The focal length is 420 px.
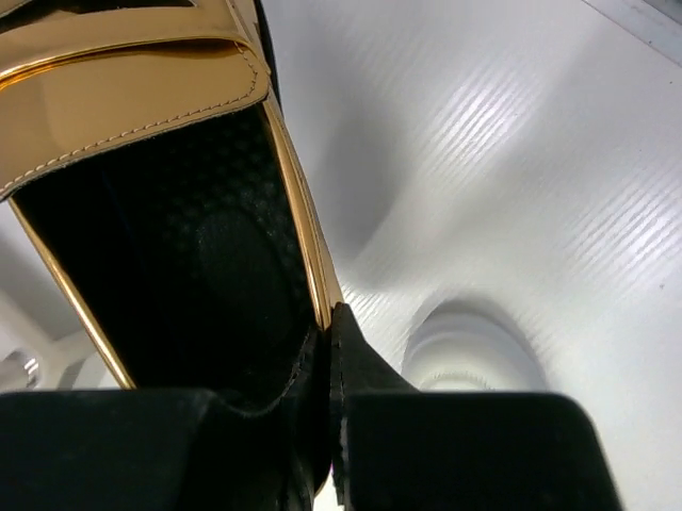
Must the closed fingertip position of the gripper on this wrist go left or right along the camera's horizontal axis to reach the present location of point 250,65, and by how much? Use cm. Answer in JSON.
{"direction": "left", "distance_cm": 2.0}

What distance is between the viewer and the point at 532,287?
234 millimetres

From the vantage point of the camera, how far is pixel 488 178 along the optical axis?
0.753 feet

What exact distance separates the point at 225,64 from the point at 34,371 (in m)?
0.297

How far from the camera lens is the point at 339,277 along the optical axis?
0.272m

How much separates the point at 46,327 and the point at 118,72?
0.300m

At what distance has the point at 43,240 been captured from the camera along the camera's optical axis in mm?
128

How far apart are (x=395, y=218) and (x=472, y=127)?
0.216ft

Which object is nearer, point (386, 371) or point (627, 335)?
point (386, 371)

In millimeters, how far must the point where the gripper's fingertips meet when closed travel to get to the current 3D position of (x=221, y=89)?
79

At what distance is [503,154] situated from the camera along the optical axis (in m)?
0.225

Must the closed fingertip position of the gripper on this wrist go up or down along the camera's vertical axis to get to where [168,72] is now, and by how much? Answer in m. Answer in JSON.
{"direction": "up", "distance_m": 0.068}

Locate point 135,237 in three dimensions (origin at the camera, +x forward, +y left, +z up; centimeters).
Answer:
(16.3, 8.1, 0.8)

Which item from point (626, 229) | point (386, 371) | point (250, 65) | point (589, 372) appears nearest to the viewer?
point (386, 371)

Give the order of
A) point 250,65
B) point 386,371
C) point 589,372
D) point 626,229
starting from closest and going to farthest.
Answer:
point 386,371, point 250,65, point 626,229, point 589,372

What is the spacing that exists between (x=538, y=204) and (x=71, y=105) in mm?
210

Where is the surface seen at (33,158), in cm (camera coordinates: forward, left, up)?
(10.1, 7.5, 2.4)

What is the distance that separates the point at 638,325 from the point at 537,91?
0.134 m

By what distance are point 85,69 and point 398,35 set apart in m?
0.174

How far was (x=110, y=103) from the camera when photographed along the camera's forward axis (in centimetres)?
10.4

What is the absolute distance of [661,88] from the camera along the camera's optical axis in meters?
0.196

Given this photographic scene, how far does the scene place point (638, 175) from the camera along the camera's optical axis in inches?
8.09

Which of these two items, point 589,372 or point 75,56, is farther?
point 589,372

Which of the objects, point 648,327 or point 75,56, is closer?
point 75,56

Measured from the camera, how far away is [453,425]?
3.2 centimetres

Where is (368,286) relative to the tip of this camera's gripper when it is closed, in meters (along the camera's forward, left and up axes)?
(0.118, -0.021, 0.001)

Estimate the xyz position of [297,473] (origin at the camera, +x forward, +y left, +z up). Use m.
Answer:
(0.061, 0.007, -0.031)
